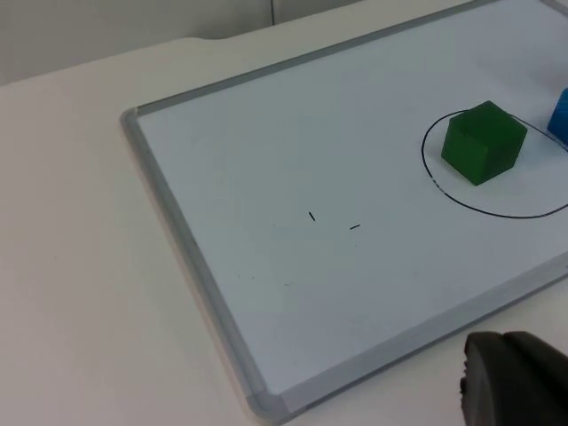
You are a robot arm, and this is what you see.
Can you estimate how far the black drawn circle at column 497, row 215 is from the green cube at column 484, row 142? [cm] Answer in JSON.

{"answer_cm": 6.7}

20 centimetres of clearance, enough for the green cube at column 484, row 142? Answer in JSON.

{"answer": true}

